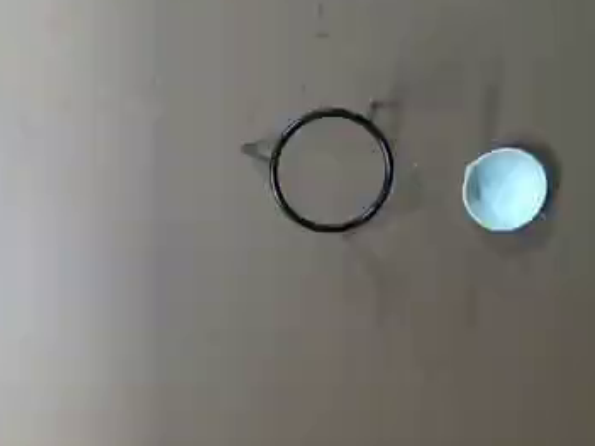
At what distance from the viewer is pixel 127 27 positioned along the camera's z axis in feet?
1.80

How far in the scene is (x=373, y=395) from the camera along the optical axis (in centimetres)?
59.7

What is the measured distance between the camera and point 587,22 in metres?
0.57

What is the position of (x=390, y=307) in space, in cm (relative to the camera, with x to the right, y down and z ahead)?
(8.1, 7.6, 58.8)

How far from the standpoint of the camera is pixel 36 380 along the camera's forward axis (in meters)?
0.58

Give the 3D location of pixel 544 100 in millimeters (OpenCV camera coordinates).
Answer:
(201, -99, 574)

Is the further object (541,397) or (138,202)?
(541,397)

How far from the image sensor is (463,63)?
0.57 metres

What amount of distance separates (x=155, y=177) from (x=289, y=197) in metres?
0.12

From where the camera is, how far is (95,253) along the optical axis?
570 millimetres

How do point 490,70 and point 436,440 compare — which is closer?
point 490,70

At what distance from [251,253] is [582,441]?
0.35 metres

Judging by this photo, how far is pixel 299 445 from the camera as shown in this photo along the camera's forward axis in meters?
0.60

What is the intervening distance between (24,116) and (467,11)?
1.241 ft

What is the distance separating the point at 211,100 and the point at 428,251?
22.7 centimetres

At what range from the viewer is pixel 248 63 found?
557 mm

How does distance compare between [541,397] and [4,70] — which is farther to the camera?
[541,397]

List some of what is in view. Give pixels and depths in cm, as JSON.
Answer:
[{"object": "crucible", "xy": [507, 189], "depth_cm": 57.2}]
